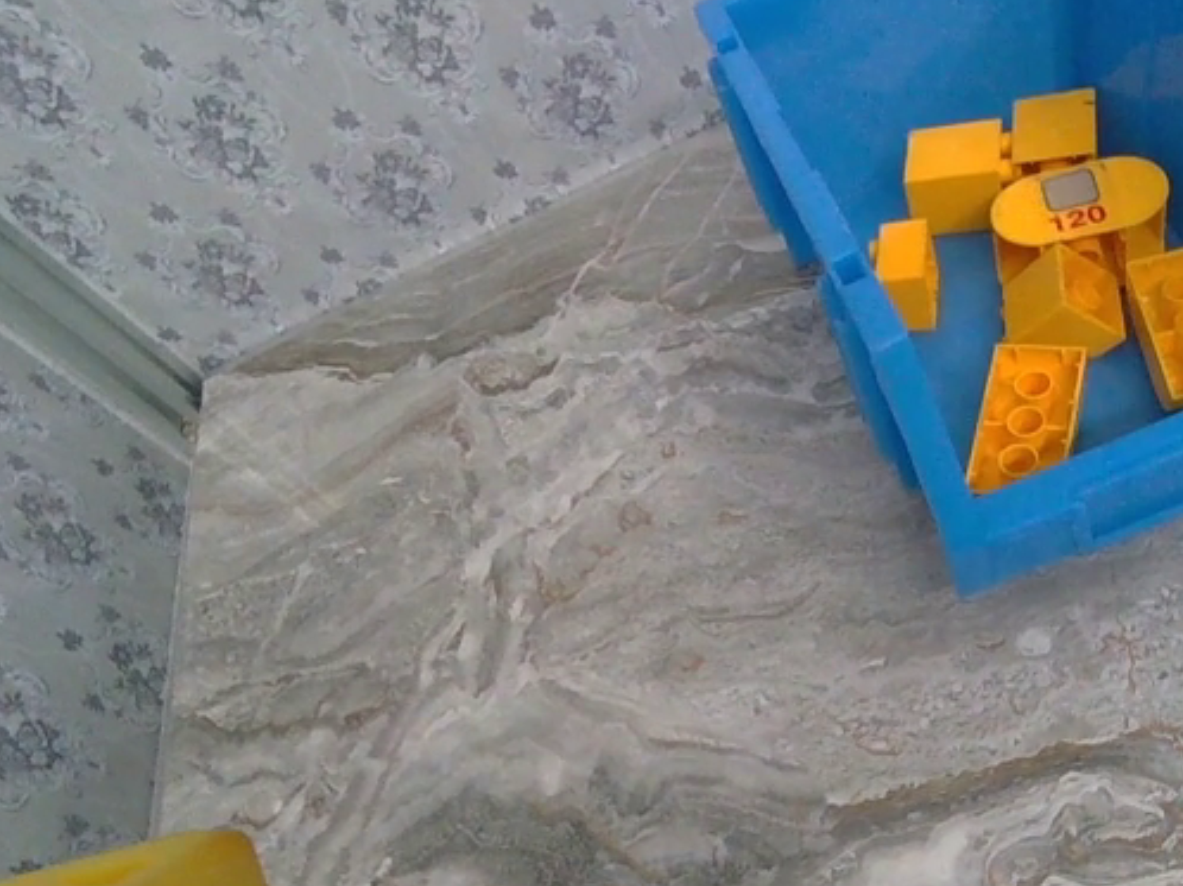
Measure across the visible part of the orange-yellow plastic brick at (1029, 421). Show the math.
Physical size ≈ 3.4 cm
Edges: (982, 410), (1075, 432)
Size in the image = √((1075 - 982)² + (432 - 410)²) = 96 px
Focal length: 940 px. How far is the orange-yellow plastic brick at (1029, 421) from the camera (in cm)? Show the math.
Depth = focal length · physical size / size in the image = 940 · 3.4 / 96 = 33.3 cm
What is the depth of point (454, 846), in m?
0.342
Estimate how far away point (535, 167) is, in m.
0.534
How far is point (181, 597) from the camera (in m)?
0.463
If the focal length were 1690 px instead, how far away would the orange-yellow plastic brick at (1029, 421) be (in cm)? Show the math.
Depth = focal length · physical size / size in the image = 1690 · 3.4 / 96 = 59.9 cm
